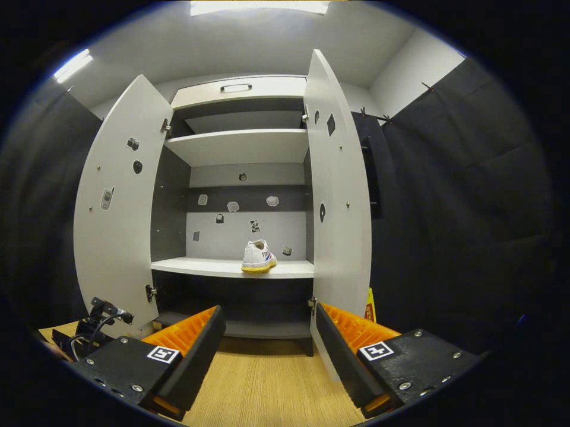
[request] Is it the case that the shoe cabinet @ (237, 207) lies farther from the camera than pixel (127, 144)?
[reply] yep
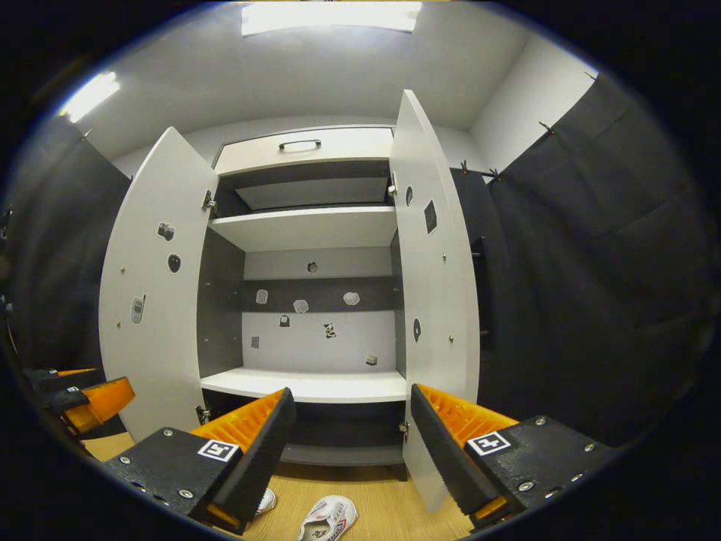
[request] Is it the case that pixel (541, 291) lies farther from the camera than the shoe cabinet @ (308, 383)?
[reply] yep
